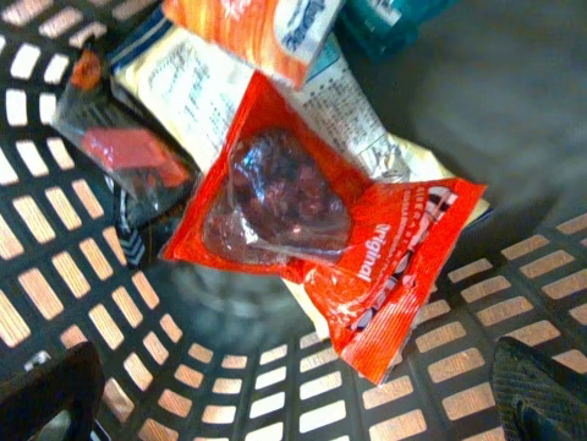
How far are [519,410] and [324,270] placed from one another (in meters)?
0.122

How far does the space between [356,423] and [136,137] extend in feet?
0.668

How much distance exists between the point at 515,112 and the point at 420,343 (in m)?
0.156

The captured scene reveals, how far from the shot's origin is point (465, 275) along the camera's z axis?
0.248 m

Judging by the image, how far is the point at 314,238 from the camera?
0.643ft

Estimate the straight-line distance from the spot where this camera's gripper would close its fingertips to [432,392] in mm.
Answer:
119

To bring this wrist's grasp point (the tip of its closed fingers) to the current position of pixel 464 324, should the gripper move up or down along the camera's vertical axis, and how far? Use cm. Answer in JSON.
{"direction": "down", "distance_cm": 2.2}

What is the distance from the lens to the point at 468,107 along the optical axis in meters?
0.249

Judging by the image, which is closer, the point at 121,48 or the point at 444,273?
the point at 121,48

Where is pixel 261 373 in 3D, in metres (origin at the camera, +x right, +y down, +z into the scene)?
(-0.021, 0.100, 0.262)

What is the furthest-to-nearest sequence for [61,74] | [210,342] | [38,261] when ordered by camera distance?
[210,342]
[61,74]
[38,261]

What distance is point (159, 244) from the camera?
0.270m

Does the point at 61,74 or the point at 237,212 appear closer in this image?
the point at 237,212

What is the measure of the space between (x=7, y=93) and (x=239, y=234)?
0.484ft

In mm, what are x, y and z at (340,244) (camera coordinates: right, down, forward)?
(23, 12, 198)

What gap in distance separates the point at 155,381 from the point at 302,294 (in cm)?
10.1

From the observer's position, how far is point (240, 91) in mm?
217

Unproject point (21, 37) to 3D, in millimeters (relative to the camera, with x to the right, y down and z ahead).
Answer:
(-136, -91, 198)

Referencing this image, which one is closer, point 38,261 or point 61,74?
point 38,261

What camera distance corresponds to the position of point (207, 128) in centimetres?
22.7

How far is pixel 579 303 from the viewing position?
18.7 centimetres

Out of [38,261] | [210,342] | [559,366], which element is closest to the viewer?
[559,366]

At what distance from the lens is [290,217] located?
19.7 centimetres

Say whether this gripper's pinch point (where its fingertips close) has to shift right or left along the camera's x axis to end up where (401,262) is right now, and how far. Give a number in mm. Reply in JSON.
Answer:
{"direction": "right", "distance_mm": 54}

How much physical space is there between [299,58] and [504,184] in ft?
0.534

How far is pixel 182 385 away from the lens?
24.6 centimetres

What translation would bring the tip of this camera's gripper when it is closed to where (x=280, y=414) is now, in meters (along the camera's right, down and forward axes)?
(-0.007, 0.074, 0.124)
